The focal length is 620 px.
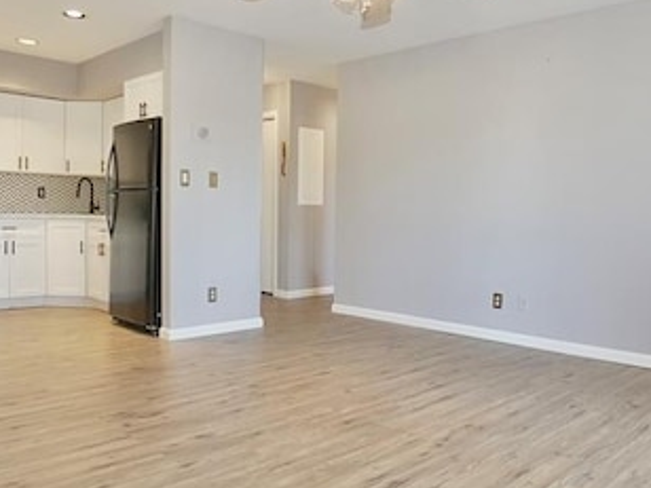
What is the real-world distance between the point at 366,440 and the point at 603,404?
1.50 meters

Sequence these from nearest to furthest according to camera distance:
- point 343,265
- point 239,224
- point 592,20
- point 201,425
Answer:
point 201,425 < point 592,20 < point 239,224 < point 343,265

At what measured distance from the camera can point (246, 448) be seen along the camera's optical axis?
2730 mm

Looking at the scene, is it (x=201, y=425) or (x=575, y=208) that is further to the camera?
(x=575, y=208)

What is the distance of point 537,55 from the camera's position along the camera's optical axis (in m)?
4.85

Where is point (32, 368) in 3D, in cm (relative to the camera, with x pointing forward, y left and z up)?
(405, 193, -82)

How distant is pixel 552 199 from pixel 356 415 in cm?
258

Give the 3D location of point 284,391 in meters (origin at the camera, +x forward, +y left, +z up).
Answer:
(3.60, 0.24, -0.87)

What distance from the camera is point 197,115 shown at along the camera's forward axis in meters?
5.03

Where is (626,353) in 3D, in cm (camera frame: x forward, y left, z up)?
(441, -217, -79)

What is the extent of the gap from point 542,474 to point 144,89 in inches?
173

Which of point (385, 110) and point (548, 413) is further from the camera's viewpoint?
point (385, 110)

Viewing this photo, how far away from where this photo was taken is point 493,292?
518 centimetres

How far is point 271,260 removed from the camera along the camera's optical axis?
7714 millimetres

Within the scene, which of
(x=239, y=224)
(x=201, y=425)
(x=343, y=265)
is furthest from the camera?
(x=343, y=265)

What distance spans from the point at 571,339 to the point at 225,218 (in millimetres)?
2970

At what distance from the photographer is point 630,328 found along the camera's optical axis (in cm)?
439

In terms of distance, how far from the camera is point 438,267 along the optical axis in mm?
5561

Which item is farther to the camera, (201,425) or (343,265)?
(343,265)

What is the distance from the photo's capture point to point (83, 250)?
6639 millimetres

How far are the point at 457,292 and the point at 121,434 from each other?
11.0 ft

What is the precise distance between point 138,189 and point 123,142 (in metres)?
0.50

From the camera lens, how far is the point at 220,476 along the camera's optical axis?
245 cm
